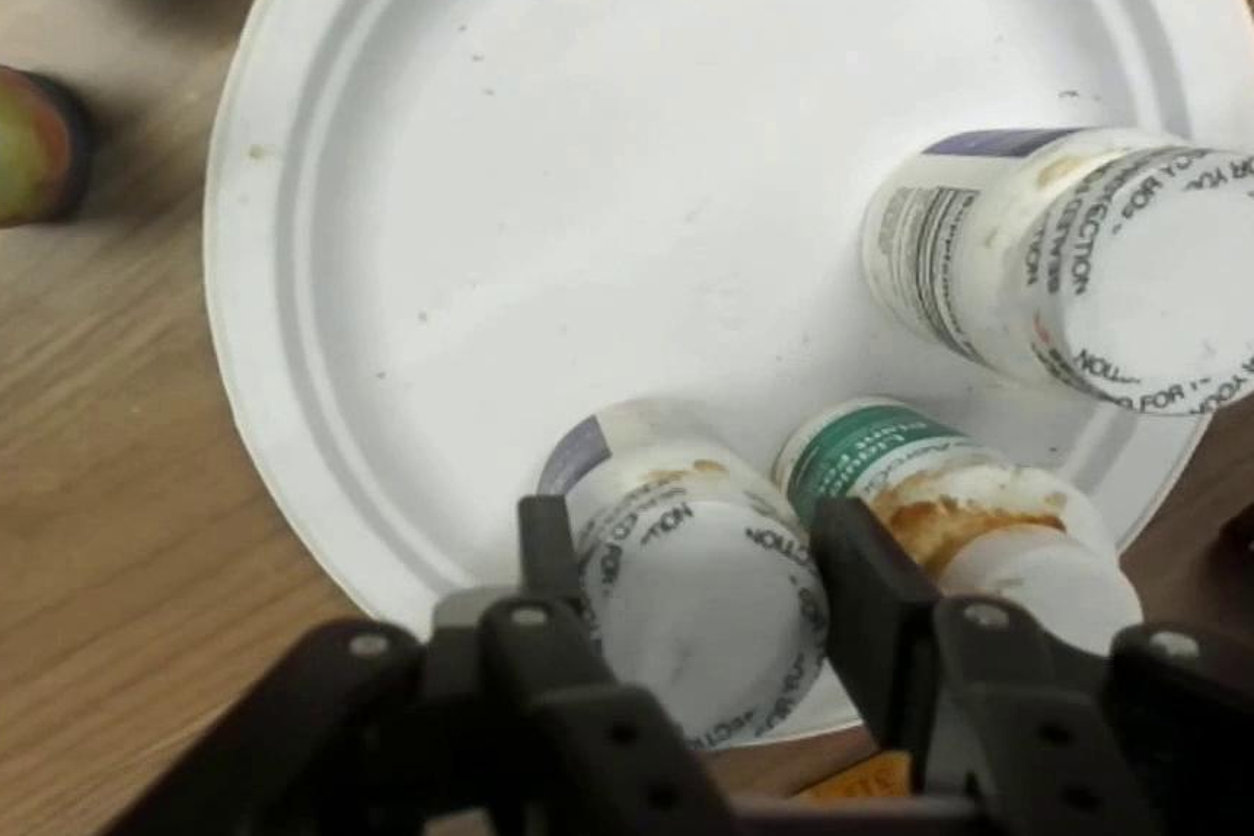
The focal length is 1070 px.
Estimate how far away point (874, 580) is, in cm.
14.0
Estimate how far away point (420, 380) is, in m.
0.245
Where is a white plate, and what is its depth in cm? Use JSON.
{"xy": [584, 93], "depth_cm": 22.9}
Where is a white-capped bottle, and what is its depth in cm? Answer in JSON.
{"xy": [701, 581], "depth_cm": 15.9}
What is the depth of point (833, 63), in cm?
22.8
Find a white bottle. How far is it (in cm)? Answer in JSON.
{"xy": [1101, 257], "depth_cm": 15.8}
